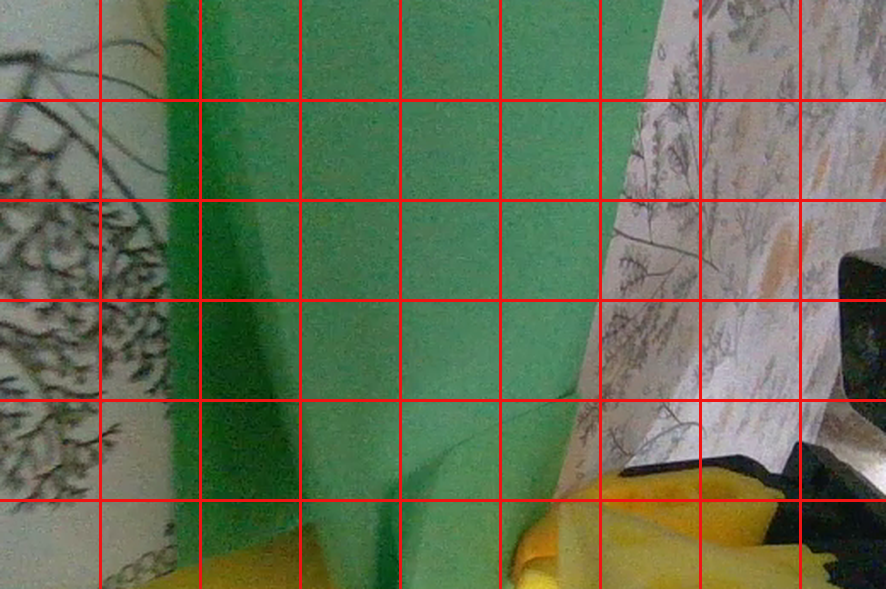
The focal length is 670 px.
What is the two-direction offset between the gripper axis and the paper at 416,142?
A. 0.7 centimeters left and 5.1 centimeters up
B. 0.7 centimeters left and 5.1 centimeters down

A.

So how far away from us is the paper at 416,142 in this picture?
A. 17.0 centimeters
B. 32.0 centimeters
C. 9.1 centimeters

C.

